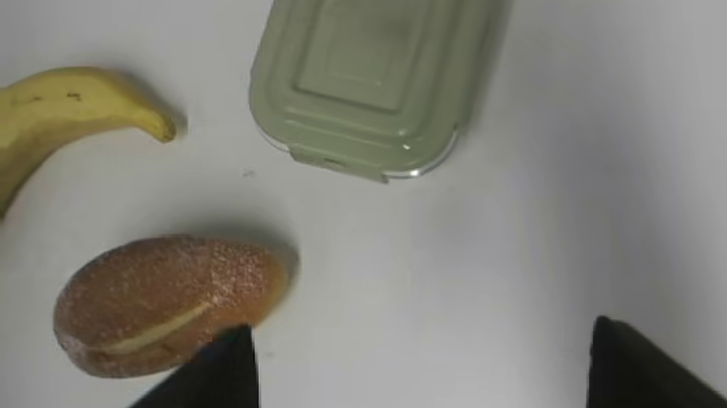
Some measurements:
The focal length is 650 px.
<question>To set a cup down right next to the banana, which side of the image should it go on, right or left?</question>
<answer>left</answer>
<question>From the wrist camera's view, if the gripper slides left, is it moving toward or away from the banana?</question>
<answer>toward</answer>
